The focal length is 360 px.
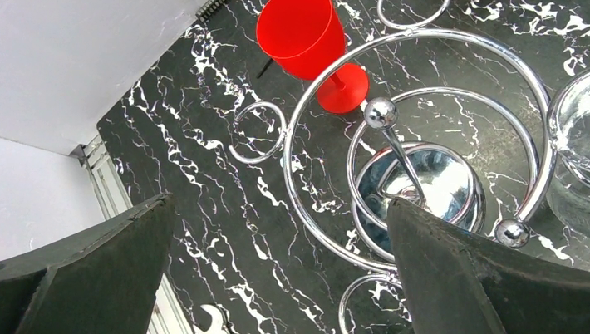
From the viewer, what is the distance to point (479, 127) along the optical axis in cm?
41.7

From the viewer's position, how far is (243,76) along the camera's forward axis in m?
0.573

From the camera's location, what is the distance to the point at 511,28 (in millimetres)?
430

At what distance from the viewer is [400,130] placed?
17.87 inches

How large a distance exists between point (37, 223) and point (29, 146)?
0.184 m

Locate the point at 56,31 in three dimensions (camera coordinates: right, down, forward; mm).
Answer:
(-365, -208, 531)

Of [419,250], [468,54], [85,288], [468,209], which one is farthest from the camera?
[468,54]

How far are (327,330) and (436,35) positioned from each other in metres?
0.349

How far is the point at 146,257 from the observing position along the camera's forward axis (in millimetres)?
119

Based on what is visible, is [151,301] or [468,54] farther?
[468,54]

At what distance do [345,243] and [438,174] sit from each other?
0.137 metres

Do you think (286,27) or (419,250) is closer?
(419,250)

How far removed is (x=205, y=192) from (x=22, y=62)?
1.149 feet

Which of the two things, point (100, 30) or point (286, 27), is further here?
point (100, 30)

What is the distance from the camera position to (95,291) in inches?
3.44

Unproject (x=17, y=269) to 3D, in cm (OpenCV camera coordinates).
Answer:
(-5.7, 2.1, 7.2)

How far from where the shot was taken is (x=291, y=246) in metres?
0.473

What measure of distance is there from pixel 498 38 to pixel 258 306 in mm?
448

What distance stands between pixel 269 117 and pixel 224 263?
0.220 metres

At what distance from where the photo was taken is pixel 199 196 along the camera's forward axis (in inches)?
21.62

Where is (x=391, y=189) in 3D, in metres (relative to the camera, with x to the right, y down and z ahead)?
(0.114, 0.026, 0.427)

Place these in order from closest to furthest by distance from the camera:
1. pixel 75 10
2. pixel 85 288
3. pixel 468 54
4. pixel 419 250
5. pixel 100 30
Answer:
pixel 85 288 < pixel 419 250 < pixel 468 54 < pixel 75 10 < pixel 100 30

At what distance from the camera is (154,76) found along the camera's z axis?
654mm
